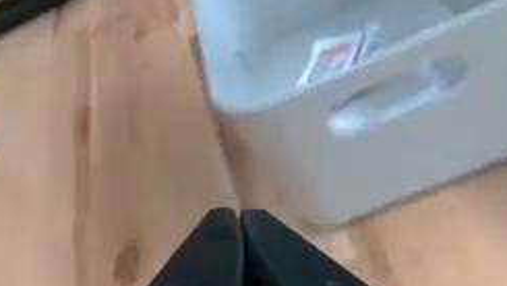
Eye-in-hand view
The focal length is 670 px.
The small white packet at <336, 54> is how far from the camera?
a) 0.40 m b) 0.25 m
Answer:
a) 0.40 m
